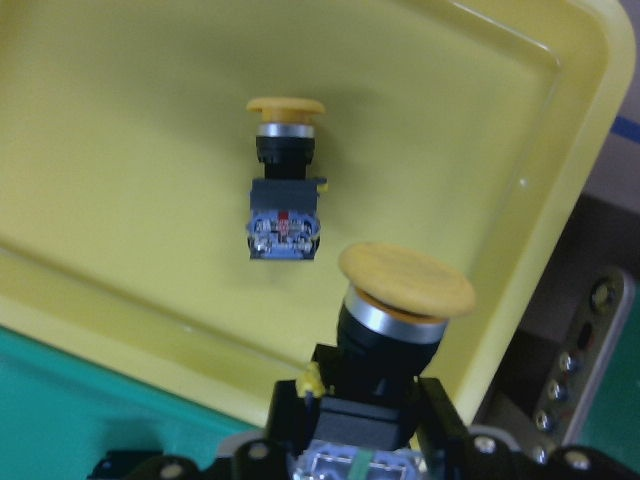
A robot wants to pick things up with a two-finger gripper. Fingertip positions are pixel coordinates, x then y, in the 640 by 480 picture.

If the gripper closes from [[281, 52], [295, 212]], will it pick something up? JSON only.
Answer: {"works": false, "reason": "finger_hits_object"}

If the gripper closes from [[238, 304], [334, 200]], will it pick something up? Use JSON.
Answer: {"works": false, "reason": "slips"}

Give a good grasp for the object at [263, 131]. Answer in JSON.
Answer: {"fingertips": [[231, 181], [343, 180]]}

